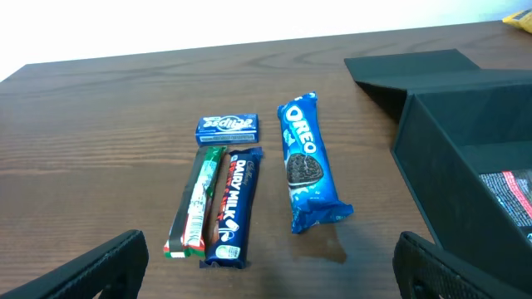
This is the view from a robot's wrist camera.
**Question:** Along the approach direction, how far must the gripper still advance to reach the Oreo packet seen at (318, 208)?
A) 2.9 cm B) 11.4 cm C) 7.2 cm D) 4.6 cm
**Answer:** B

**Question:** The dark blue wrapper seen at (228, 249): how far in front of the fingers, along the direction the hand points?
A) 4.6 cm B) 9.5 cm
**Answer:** B

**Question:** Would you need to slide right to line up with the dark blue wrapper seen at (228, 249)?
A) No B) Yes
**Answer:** A

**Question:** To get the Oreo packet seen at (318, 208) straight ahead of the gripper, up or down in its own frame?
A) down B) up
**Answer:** A

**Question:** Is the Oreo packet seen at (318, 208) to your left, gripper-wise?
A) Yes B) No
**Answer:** B

